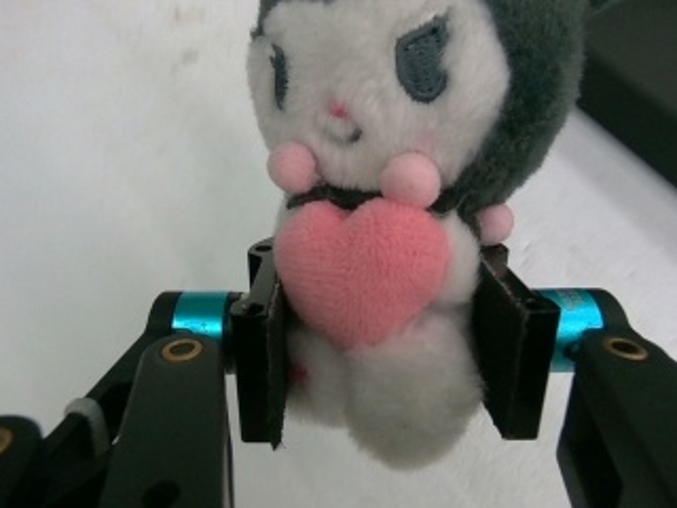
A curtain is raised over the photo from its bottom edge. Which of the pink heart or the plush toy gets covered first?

the pink heart

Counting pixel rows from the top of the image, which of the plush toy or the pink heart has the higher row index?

the pink heart

